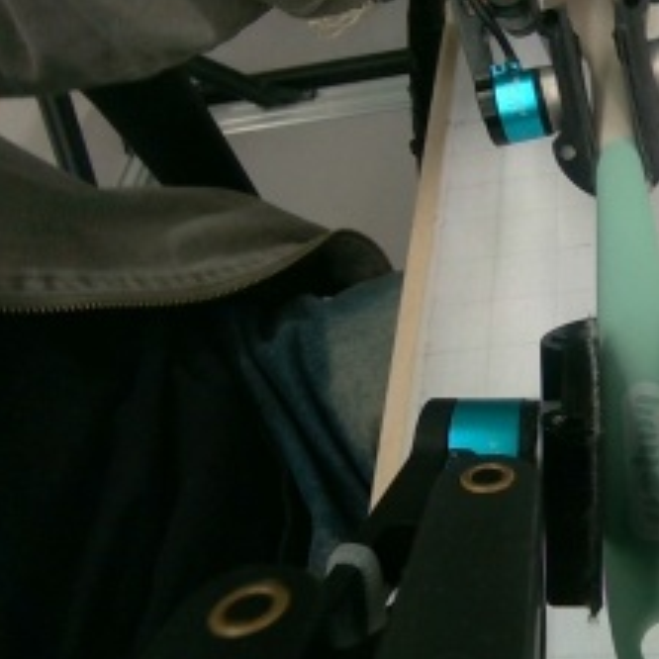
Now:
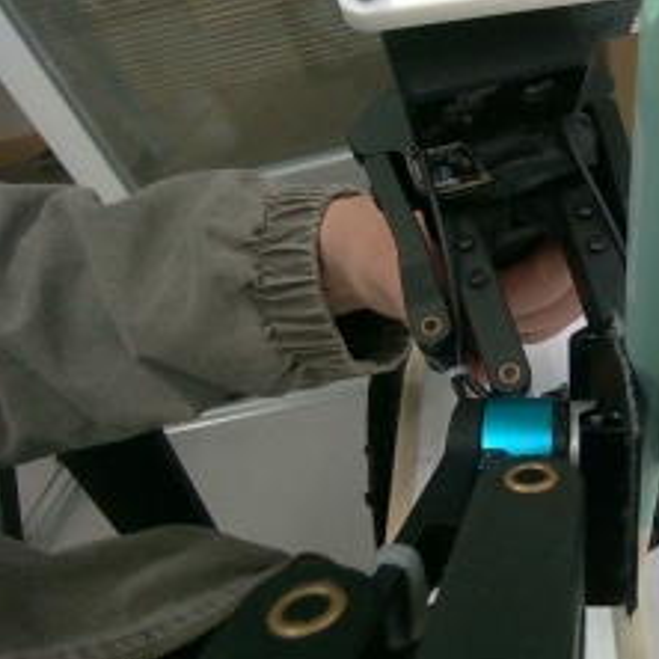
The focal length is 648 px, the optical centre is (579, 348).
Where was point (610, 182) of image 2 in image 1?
out of view
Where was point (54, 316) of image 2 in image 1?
out of view
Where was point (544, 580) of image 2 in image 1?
on the gripper
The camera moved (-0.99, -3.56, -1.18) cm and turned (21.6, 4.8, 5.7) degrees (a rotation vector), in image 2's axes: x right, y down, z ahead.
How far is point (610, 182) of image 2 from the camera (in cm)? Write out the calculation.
Match in image 1: out of view, so can't triangulate
Depth by eye ≈ 17.7 cm
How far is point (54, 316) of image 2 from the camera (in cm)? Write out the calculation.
Match in image 1: out of view, so can't triangulate
Depth by eye ≈ 27.6 cm
